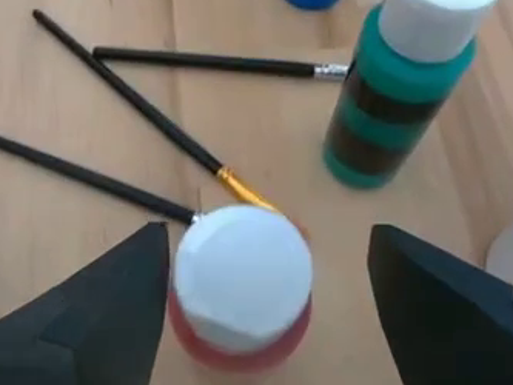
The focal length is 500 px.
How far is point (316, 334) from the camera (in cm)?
18.4
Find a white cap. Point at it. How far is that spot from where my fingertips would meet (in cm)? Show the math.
Where the fingertips would meet: at (279, 271), depth ≈ 10.9 cm
White cap: at (242, 277), depth ≈ 9.3 cm
Ahead = object depth - fingertip depth = 9.3 - 10.9 = -1.6 cm
Right of the fingertips ≈ -0.8 cm
Down from the fingertips ≈ -0.2 cm
Distance = sqrt(ahead^2 + right^2 + down^2) = sqrt((-1.6)^2 + (-0.8)^2 + (-0.2)^2) = 1.8 cm
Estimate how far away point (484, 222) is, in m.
0.202
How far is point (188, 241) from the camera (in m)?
0.096
